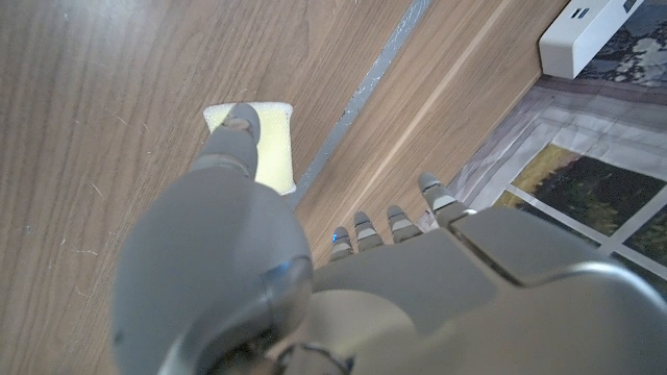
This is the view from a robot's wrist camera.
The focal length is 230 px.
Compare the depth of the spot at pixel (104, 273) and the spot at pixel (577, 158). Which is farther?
the spot at pixel (577, 158)
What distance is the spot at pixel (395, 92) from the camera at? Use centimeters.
28.6cm
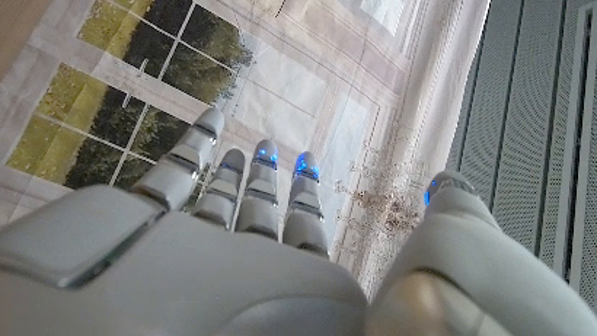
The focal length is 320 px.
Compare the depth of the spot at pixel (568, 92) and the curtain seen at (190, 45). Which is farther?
the spot at pixel (568, 92)
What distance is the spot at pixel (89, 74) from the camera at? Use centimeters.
48.0cm
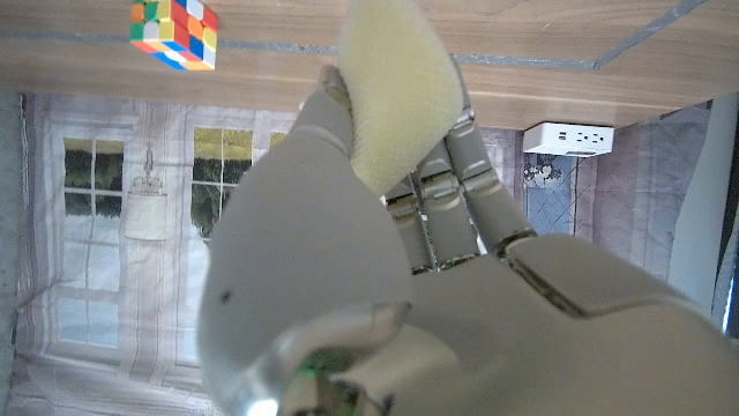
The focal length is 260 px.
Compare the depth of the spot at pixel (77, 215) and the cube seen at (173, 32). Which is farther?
the spot at pixel (77, 215)
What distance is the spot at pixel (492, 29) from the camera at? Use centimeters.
28.0cm
